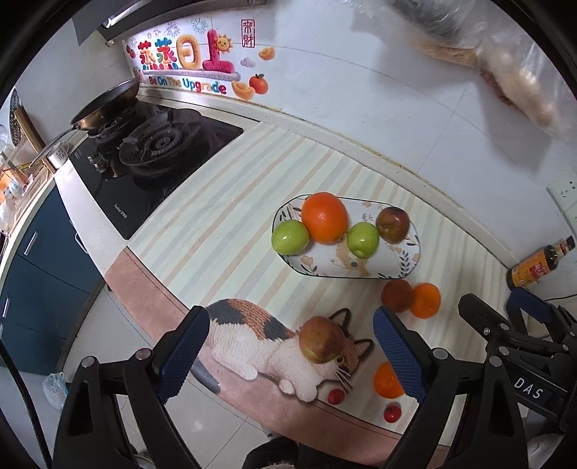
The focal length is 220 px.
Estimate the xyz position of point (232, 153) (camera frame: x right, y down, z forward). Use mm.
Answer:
(-140, -219, 486)

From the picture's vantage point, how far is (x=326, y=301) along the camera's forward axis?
350 mm

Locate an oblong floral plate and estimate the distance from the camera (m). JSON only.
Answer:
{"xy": [411, 265], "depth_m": 0.356}

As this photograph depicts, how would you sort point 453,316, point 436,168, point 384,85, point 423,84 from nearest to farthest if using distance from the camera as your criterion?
point 423,84 → point 384,85 → point 453,316 → point 436,168

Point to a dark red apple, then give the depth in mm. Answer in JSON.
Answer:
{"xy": [392, 224], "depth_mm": 350}

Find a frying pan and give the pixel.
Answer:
[108,105]

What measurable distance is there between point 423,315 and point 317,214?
0.810ft

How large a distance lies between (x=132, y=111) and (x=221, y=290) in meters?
0.779

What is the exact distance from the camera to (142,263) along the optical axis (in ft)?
1.176

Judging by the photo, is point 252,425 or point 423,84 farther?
point 252,425

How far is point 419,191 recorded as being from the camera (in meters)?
0.450

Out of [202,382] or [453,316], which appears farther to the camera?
[453,316]

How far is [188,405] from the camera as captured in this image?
838mm

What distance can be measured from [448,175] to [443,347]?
35.7cm

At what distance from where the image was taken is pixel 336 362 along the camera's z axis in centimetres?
30.6

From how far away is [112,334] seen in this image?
93.7 centimetres

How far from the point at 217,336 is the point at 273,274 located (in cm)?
13.7

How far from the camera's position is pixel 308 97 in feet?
1.412

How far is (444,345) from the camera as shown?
316 mm

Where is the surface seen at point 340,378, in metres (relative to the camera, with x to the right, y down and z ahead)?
(0.079, 0.208, 0.294)
